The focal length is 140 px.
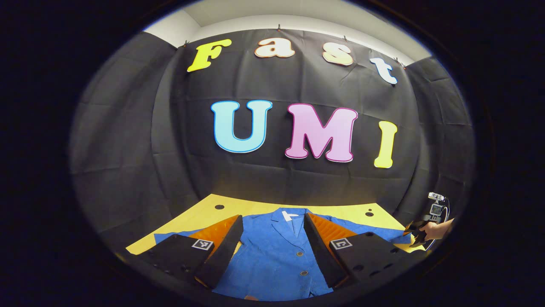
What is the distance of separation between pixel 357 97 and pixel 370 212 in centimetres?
72.6

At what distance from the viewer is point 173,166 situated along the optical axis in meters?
0.729

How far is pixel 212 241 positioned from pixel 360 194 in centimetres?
81.5

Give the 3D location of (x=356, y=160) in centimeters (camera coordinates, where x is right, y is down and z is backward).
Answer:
(44.6, 2.8, -61.6)

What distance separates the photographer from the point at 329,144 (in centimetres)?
62.6

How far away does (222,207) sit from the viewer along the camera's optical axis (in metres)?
0.672

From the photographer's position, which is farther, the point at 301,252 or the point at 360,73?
the point at 360,73

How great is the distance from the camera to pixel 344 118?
0.588 metres

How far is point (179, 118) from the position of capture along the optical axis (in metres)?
0.697

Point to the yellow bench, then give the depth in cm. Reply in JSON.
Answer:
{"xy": [200, 215], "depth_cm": 55.3}

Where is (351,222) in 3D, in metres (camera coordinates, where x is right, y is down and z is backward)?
(0.363, 0.343, -0.477)

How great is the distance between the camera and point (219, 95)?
64.9cm

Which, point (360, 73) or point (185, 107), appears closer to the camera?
point (360, 73)

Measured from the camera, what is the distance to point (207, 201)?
706mm

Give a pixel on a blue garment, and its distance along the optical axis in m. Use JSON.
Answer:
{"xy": [276, 251], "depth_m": 0.342}

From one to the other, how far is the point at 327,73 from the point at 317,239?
79.9cm

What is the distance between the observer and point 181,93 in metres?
0.669

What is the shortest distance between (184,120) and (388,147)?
124.7 centimetres

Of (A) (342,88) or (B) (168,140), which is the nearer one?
(A) (342,88)
